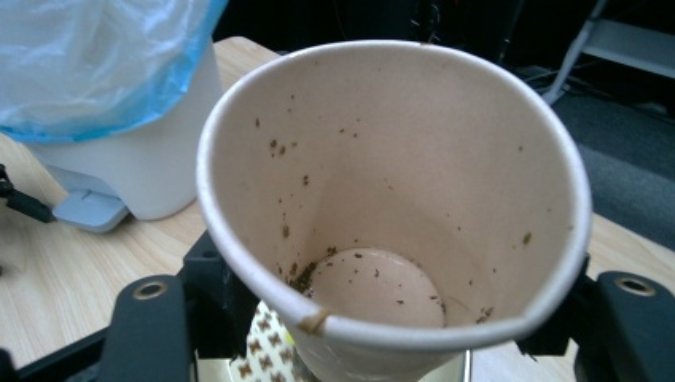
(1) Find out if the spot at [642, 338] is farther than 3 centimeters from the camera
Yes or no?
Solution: Yes
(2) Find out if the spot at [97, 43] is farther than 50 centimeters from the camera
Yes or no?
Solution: No
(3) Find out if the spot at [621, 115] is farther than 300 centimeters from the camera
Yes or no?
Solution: No
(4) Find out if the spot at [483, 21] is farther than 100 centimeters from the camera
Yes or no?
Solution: Yes
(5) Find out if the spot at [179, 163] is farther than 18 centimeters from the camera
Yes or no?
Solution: Yes
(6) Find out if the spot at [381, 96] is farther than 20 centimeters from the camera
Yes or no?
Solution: No
